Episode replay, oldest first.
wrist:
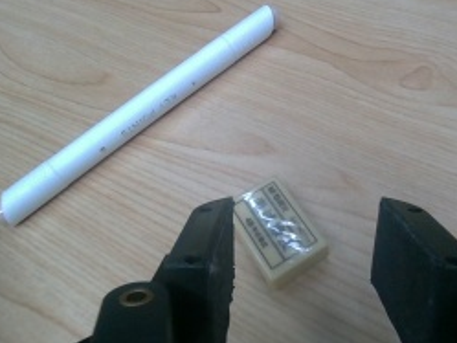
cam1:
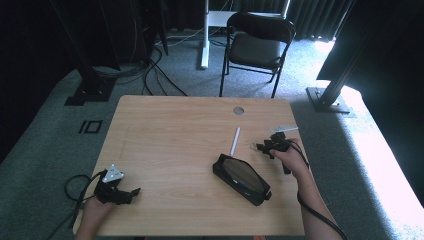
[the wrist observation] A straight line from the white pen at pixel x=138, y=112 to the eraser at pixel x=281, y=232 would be 8 centimeters long.
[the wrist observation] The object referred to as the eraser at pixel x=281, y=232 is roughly 3 centimeters long.
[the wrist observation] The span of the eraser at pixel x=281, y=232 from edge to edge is 2 centimeters.
